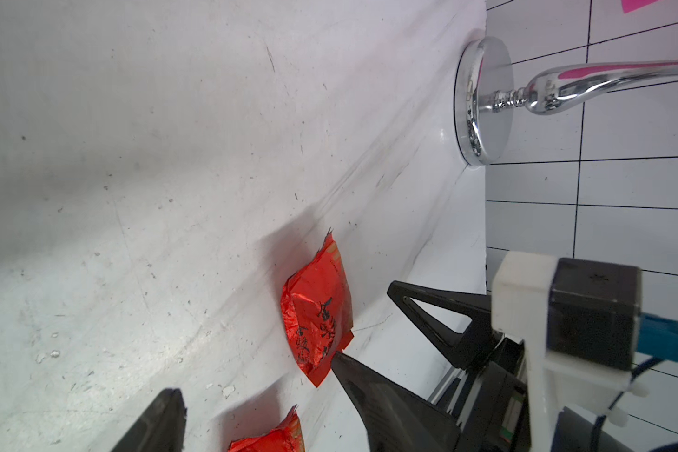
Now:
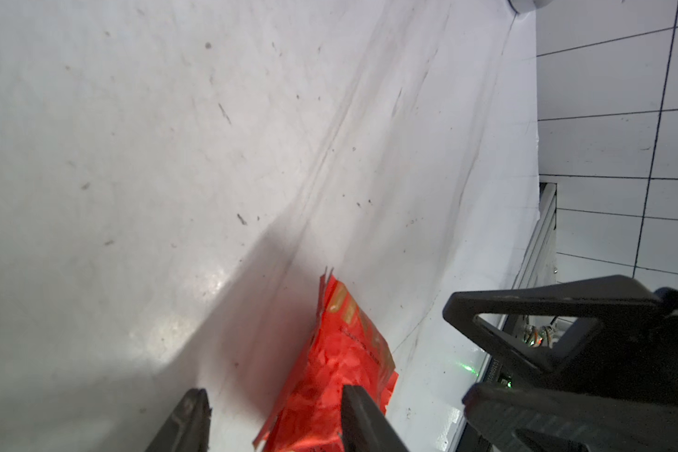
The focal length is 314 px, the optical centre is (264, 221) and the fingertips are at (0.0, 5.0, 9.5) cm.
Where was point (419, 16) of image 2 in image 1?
[399, 142]
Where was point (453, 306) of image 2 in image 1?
[392, 289]
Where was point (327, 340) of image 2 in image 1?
[320, 264]
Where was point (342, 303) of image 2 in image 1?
[333, 250]
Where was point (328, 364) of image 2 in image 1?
[317, 277]
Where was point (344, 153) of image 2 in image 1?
[347, 192]
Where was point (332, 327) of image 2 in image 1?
[325, 259]
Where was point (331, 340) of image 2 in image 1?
[323, 265]
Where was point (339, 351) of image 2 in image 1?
[325, 272]
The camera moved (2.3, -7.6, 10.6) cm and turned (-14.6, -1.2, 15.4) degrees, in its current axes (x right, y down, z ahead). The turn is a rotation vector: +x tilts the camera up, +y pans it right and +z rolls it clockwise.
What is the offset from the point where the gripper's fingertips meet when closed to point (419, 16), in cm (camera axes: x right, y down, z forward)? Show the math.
In image 1: (399, 142)
Lens distortion: small
Corrected for the turn = (399, 142) rotated by (14.6, 1.2, -15.4) degrees = (383, 8)
Parallax in x = 383 - 419 = -36 px
Pixels from centre = 383 - 264 = 119 px
Depth = (focal length · move right - pixels from centre · move ahead) / parallax = (314 · 2.3 - 119 · 10.6) / (-36) = (722.2 - 1261.4) / (-36) = -539.2 / (-36) = 15.0 cm
Right of the camera ≈ 7.3 cm
Down from the camera ≈ -9.3 cm
From the fingertips = (right, down, depth) - fingertips = (7.3, -9.3, 15.0) - (0.0, 5.0, 9.5) = (7.3, -14.3, 5.5) cm
Would closing now pinch that exact spot? no
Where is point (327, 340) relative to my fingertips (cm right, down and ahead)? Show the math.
In image 1: (320, 264)
Lens distortion: small
Corrected for the turn = (320, 264) rotated by (14.6, 1.2, -15.4) degrees = (326, 167)
Parallax in y = 167 - 340 = -173 px
Pixels from centre = 167 - 221 = -54 px
Depth = (focal length · move down - pixels from centre · move ahead) / parallax = (314 · (-7.6) - (-54) · 10.6) / (-173) = (-2386.4 - (-572.4)) / (-173) = -1814 / (-173) = 10.5 cm
Right of the camera ≈ 2.1 cm
Down from the camera ≈ 3.7 cm
From the fingertips = (right, down, depth) - fingertips = (2.1, 3.7, 10.5) - (0.0, 5.0, 9.5) = (2.1, -1.3, 1.0) cm
Would closing now pinch that exact spot? maybe
